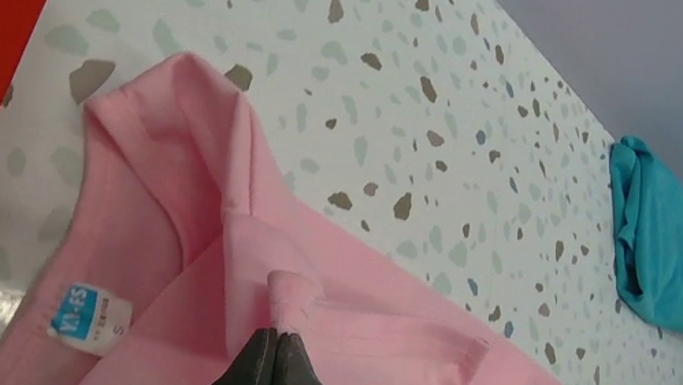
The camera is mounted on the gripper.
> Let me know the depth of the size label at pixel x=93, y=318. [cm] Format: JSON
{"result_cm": 21.4}
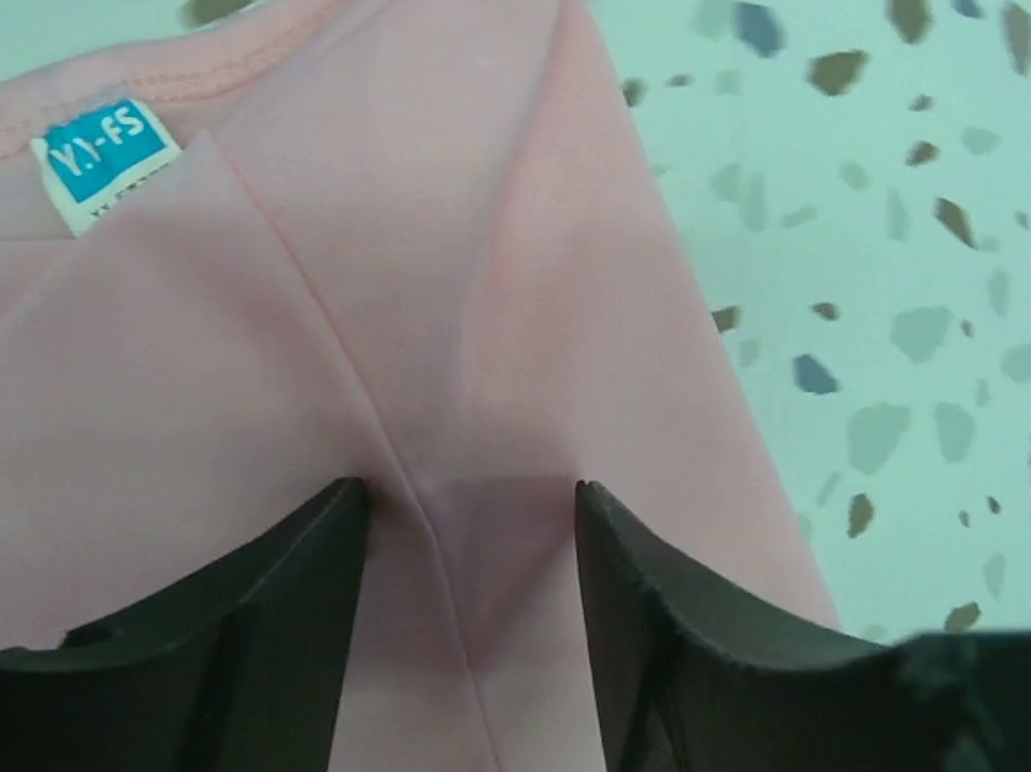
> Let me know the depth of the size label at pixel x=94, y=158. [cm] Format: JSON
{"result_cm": 13.1}
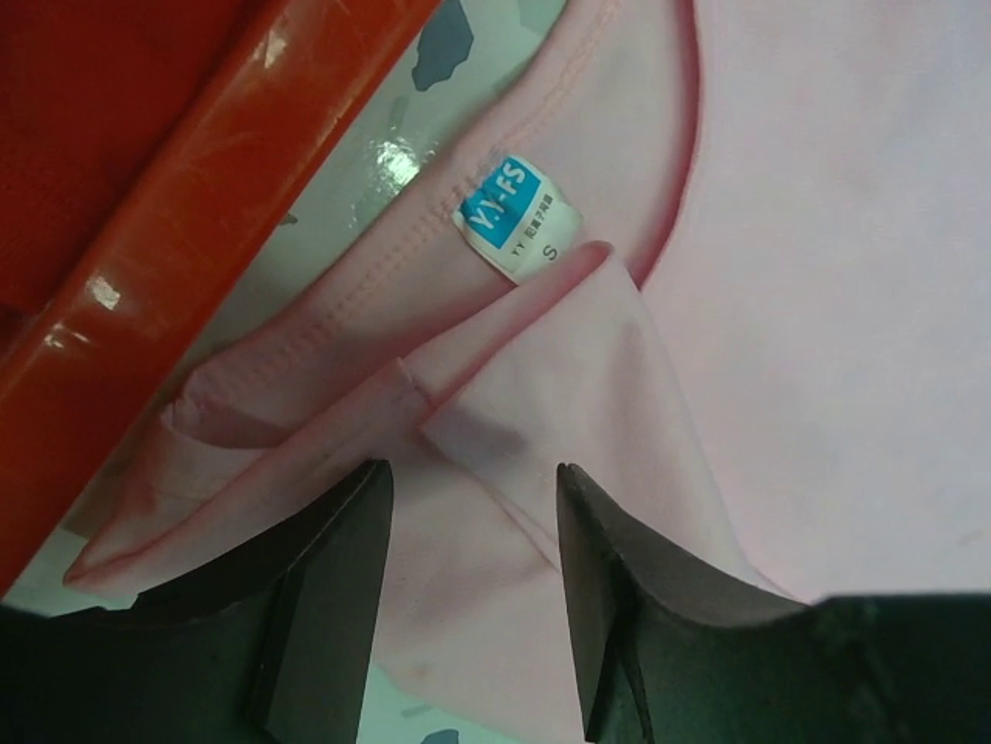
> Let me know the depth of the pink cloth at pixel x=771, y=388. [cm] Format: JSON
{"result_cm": 20.6}
